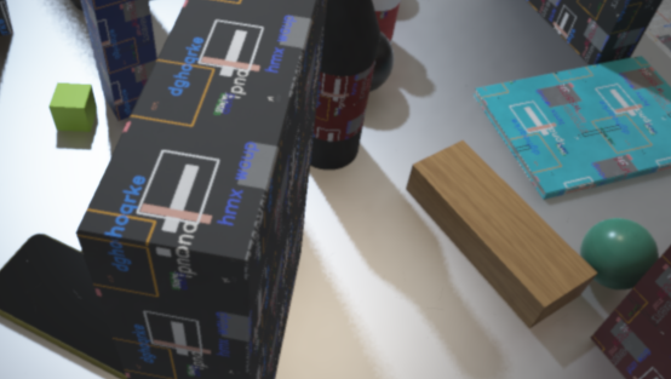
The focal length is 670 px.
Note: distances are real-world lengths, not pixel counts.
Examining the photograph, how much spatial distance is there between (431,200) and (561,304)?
130 millimetres

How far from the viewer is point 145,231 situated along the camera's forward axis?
0.699ft

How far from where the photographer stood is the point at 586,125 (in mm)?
666

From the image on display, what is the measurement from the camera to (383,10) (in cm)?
66.3

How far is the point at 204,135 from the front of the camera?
24.0 centimetres

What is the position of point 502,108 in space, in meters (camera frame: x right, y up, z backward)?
(0.163, 0.080, -0.670)

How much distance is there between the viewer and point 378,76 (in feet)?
2.09

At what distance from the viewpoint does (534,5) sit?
0.79 m

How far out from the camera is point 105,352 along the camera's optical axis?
1.570ft

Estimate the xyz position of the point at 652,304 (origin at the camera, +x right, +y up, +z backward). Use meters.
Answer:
(0.210, -0.076, -0.464)

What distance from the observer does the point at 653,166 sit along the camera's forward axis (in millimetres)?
640
